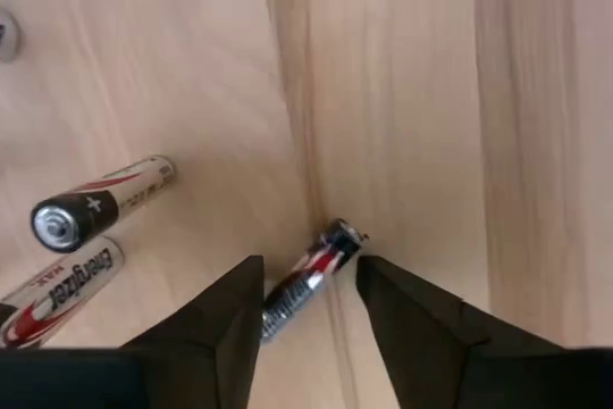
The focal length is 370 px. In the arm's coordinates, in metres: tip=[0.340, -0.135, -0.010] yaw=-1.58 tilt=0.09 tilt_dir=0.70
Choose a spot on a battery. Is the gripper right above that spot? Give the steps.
Battery: pixel (73, 216)
Where the gripper would land: (323, 272)
Offset right in the image ≈ -0.045 m
Offset up in the image ≈ 0.030 m
Image right, in the arm's axes = (cos(yaw), sin(yaw)) = (cos(-1.58), sin(-1.58)) = (-0.009, -1.000)
Image up, in the arm's axes = (-sin(yaw), cos(yaw)) = (1.000, -0.009)
Move = offset right · image right + offset up · image up = -0.045 · (-0.009, -1.000) + 0.030 · (1.000, -0.009) = (0.030, 0.045) m
New position = tip + move = (0.340, -0.135) + (0.030, 0.045) = (0.370, -0.090) m
Length of the move = √(0.030² + 0.045²) = 0.054 m
Lined up (within 0.02 m)? 0.054 ≥ 0.02, so no
